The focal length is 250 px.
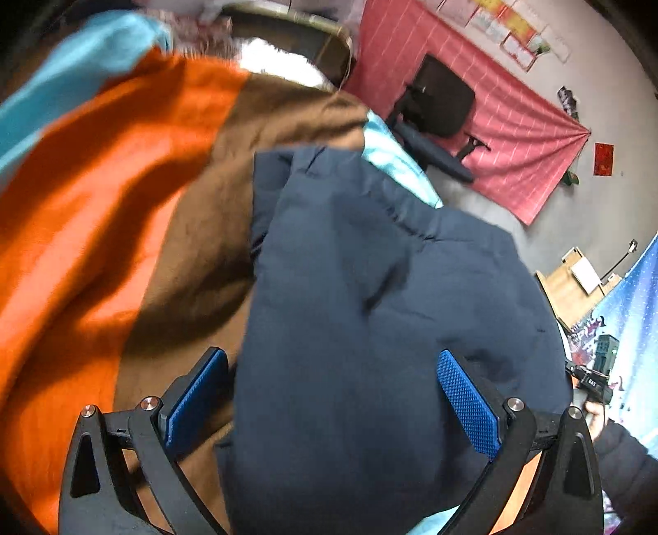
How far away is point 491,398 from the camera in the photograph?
0.07 meters

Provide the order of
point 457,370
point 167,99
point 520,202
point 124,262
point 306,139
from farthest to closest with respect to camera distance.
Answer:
point 520,202
point 306,139
point 167,99
point 124,262
point 457,370

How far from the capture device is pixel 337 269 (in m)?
0.12

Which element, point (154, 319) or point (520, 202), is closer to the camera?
point (154, 319)

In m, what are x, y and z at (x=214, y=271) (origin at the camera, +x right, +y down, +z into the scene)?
(-0.078, -0.003, 0.161)

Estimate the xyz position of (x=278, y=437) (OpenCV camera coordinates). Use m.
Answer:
(-0.019, 0.060, 0.079)

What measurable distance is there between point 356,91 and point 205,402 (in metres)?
1.63

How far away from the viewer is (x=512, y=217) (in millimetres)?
1640

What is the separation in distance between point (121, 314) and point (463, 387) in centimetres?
17.5

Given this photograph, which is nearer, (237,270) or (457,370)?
(457,370)

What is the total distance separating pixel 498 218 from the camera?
1680 millimetres

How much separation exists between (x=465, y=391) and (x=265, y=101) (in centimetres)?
30.4

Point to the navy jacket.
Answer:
[369, 329]

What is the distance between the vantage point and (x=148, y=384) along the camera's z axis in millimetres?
108

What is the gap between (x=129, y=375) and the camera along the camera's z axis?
103mm

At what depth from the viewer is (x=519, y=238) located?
5.709 ft

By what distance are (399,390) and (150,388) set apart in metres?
0.14

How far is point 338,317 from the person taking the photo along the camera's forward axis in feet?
0.37
